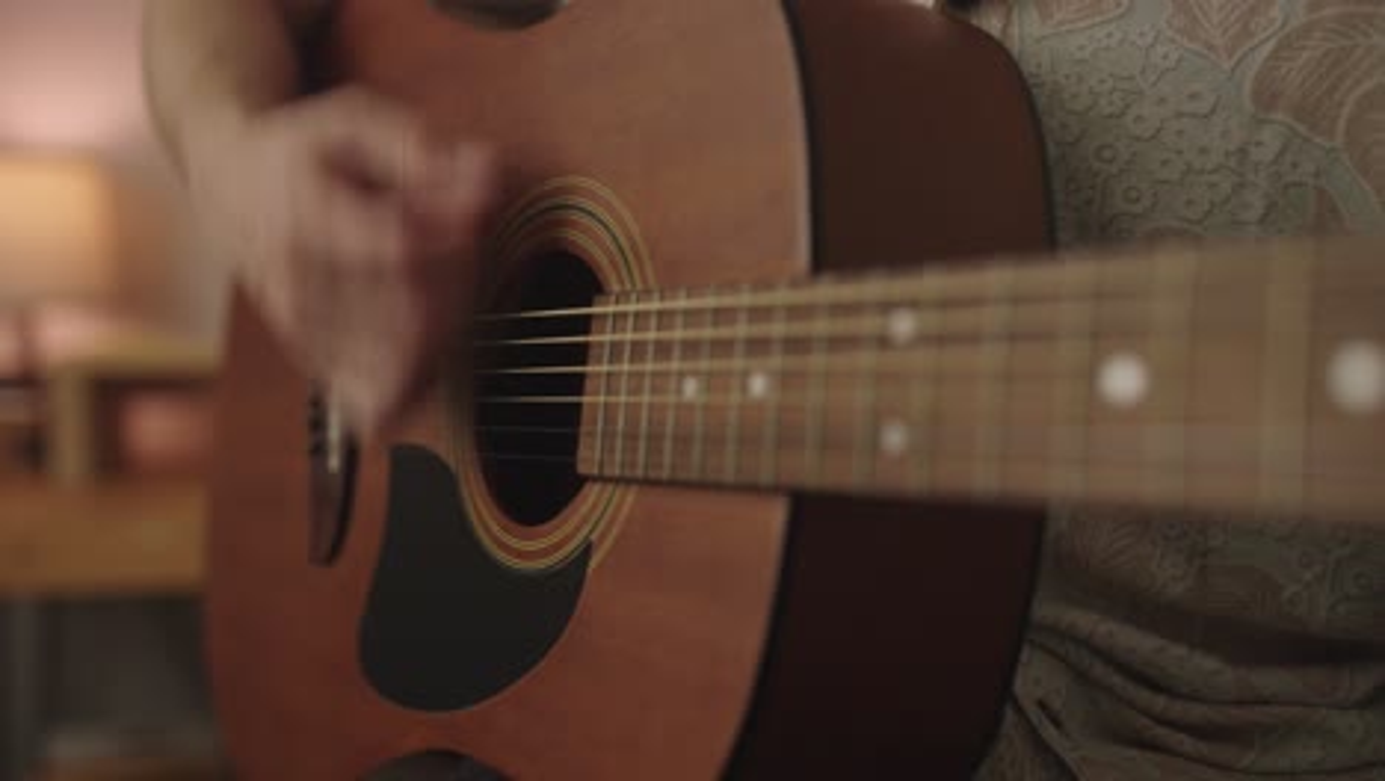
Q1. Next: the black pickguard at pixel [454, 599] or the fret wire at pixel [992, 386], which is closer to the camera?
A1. Pretty sure it's the fret wire.

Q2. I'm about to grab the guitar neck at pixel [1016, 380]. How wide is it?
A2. Probably around 5.7 cm.

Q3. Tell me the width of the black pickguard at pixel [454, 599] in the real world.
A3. Probably around 9.0 cm.

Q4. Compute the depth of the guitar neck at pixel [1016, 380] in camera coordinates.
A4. 43.3 cm, roughly.

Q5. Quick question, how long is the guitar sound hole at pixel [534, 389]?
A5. Best guess, 9.8 cm.

